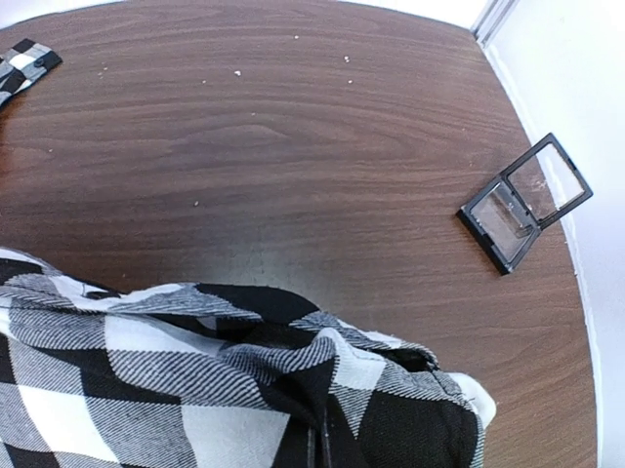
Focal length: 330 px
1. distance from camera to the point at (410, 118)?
29.3 centimeters
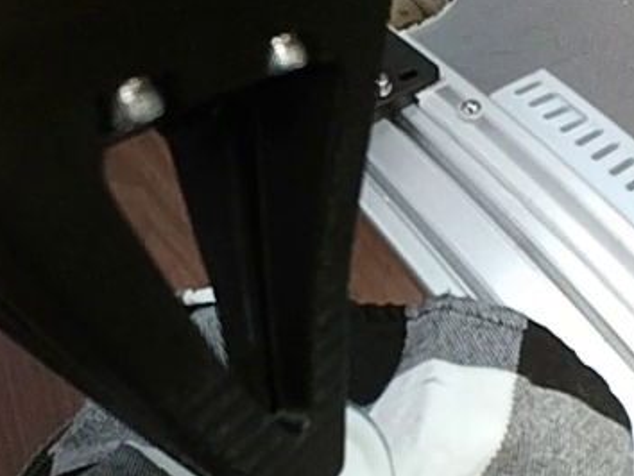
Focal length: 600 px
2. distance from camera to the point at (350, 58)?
7.4 centimeters
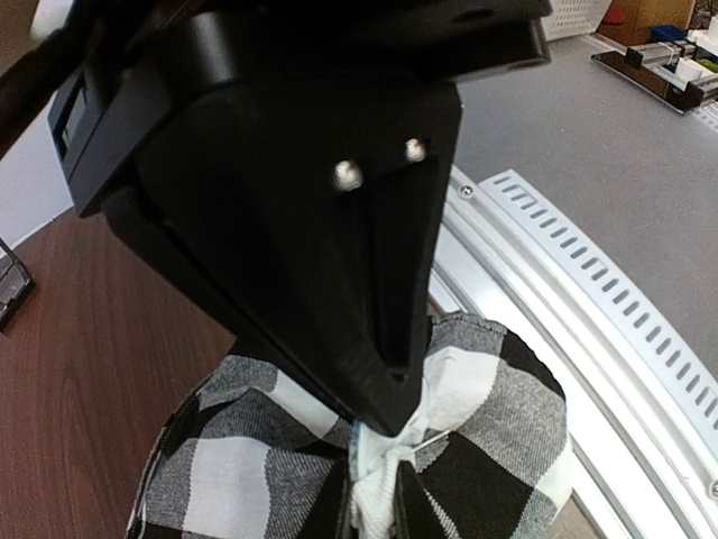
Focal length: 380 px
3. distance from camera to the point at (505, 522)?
9.4 centimeters
